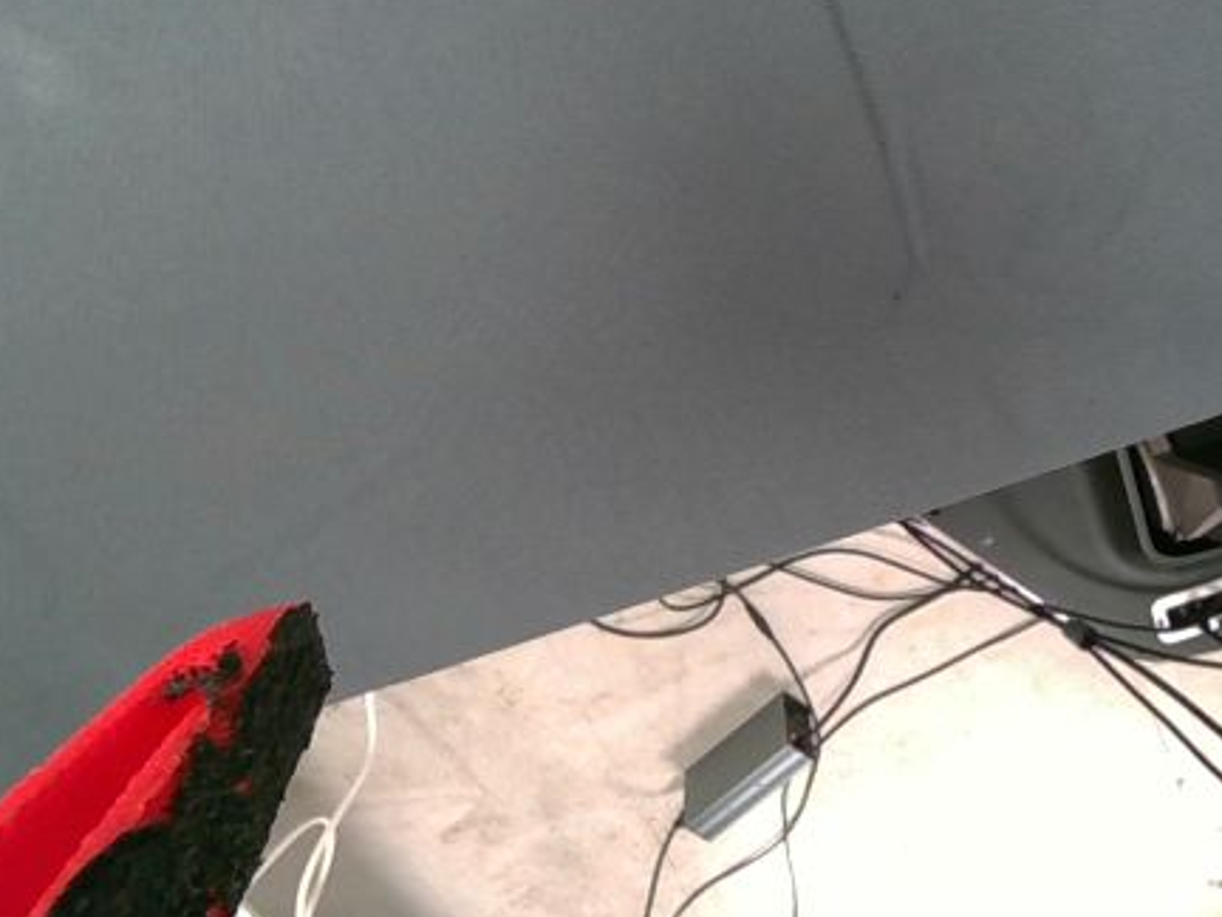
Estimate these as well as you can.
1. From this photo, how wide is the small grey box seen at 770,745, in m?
0.10
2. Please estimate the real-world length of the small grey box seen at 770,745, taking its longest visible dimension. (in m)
0.24
